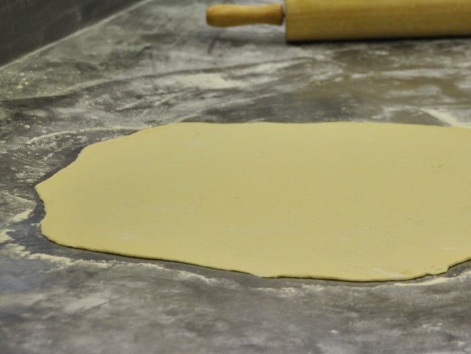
| which farther the pale yellow dough at (x=309, y=197) or the point at (x=356, y=19) | the point at (x=356, y=19) |
| the rolling pin handle at (x=244, y=15) distance from lens | 5.2 ft |
| estimated depth of the wooden rolling pin | 5.1 ft |
| depth at the point at (x=197, y=238) | 3.7 ft |
| depth of the point at (x=135, y=262) | 3.7 ft |
| distance from camera to the point at (x=175, y=172) | 4.1 ft |
